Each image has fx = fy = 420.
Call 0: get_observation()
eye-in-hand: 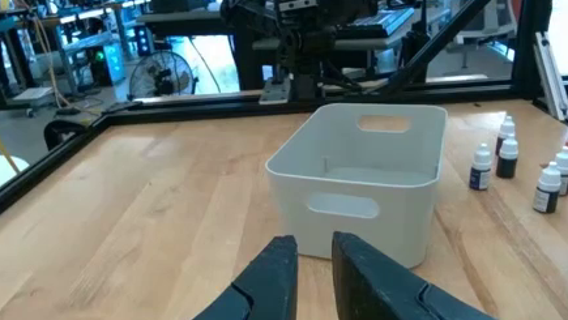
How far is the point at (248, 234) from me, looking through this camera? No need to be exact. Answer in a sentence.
The point at (248, 234) is at a depth of 417 mm.
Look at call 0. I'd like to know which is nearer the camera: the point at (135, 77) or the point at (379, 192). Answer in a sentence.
Between the point at (135, 77) and the point at (379, 192), the one closer to the camera is the point at (379, 192).
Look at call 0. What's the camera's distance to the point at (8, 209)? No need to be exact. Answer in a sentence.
The point at (8, 209) appears at a camera distance of 508 mm.
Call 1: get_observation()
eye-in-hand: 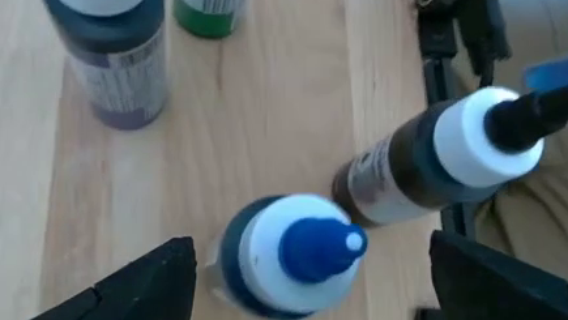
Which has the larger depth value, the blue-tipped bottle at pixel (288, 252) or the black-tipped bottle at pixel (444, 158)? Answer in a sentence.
Of the pair the blue-tipped bottle at pixel (288, 252) and the black-tipped bottle at pixel (444, 158), the one farther out is the black-tipped bottle.
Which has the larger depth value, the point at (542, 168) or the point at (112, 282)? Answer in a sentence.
Of the point at (542, 168) and the point at (112, 282), the one farther from the camera is the point at (542, 168).
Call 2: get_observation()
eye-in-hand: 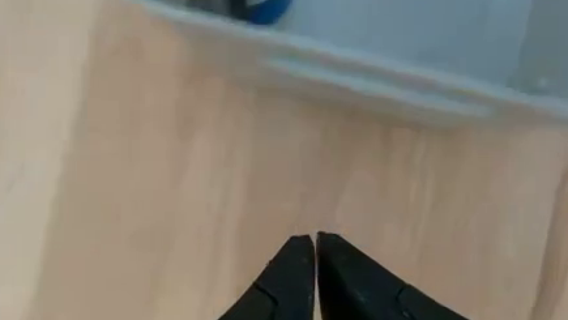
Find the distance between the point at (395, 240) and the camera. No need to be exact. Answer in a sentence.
Looking through the camera, the point at (395, 240) is about 166 mm away.
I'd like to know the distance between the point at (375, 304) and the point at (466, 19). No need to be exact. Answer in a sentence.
The real-world distance between the point at (375, 304) and the point at (466, 19) is approximately 139 mm.
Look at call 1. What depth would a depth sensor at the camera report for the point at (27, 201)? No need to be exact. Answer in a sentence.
The camera is separated from the point at (27, 201) by 174 mm.
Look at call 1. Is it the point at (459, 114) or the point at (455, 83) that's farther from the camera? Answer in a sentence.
Looking at the point at (459, 114) and the point at (455, 83), the one further back is the point at (455, 83).
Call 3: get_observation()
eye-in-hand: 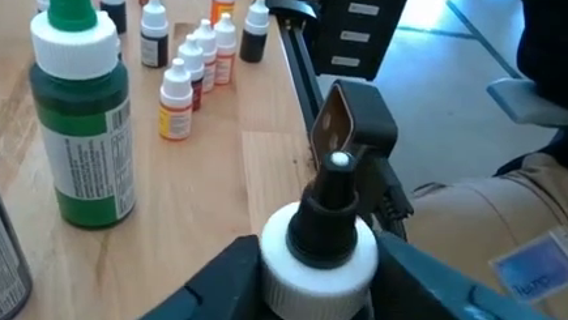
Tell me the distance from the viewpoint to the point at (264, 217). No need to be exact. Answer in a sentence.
The camera sees the point at (264, 217) at a depth of 228 mm.
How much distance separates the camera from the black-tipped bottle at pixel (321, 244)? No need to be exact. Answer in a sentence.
The estimated depth of the black-tipped bottle at pixel (321, 244) from the camera is 89 mm.
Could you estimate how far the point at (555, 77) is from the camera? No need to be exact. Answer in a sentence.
Along the camera's viewing axis, the point at (555, 77) is 583 mm out.
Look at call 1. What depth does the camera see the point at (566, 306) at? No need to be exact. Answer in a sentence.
The depth of the point at (566, 306) is 66 mm.
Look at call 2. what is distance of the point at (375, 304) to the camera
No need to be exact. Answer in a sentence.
The camera's distance to the point at (375, 304) comes out to 68 mm.
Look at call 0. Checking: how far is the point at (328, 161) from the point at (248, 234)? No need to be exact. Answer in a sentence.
As the crow flies, the point at (328, 161) to the point at (248, 234) is 147 mm.
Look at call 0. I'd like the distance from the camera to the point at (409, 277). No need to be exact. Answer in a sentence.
The distance from the camera to the point at (409, 277) is 78 mm.
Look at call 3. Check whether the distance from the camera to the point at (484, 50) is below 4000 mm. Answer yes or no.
yes
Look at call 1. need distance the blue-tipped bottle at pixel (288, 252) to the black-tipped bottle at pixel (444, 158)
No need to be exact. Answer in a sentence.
The 3D distance between the blue-tipped bottle at pixel (288, 252) and the black-tipped bottle at pixel (444, 158) comes to 63 mm.
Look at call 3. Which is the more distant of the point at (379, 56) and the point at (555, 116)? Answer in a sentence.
Checking the point at (379, 56) against the point at (555, 116), the farther from the camera turns out to be the point at (379, 56).
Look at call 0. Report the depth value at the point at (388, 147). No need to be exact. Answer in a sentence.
The camera's distance to the point at (388, 147) comes out to 486 mm.
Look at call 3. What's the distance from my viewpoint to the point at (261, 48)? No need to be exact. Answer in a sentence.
The point at (261, 48) lies at roughly 335 mm from the camera.
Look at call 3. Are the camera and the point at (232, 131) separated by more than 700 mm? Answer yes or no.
no
